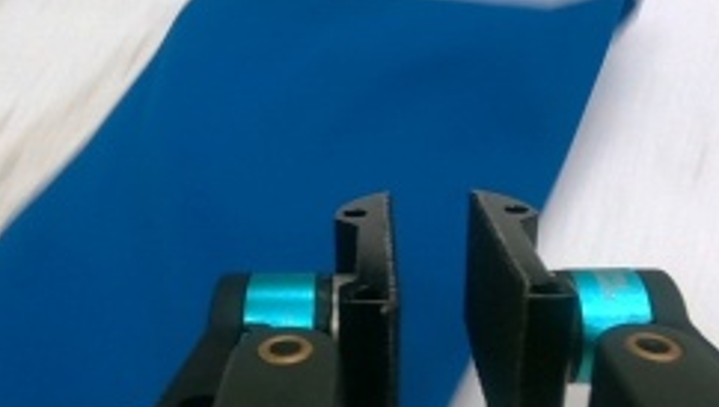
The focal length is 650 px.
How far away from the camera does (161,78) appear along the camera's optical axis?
25.8cm

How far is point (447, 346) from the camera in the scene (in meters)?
0.160

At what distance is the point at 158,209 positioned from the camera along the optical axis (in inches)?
8.42

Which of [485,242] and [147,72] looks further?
[147,72]

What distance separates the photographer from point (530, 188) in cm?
18.5

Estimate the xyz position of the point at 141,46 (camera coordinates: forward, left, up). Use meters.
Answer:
(0.287, 0.095, 0.068)

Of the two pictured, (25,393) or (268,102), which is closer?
(25,393)

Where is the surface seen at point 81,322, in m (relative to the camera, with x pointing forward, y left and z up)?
(0.192, 0.083, -0.036)

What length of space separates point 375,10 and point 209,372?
18.6cm

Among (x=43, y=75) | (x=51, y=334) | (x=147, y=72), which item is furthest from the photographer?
(x=43, y=75)

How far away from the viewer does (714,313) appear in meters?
0.152

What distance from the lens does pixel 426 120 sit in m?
0.206

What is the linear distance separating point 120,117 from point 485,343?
199mm

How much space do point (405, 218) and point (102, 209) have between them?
0.351 ft

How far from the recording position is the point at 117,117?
0.253 meters

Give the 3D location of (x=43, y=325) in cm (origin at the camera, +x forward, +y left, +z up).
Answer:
(19.6, 9.7, -3.7)

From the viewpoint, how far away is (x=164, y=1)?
1.001 feet

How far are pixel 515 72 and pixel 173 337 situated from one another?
0.131m

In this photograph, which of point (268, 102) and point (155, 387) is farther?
point (268, 102)

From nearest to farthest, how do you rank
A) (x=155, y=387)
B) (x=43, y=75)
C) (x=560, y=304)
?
(x=560, y=304)
(x=155, y=387)
(x=43, y=75)

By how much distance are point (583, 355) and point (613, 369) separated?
0.045ft

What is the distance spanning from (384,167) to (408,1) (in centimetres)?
7.1

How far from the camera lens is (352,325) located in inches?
3.19
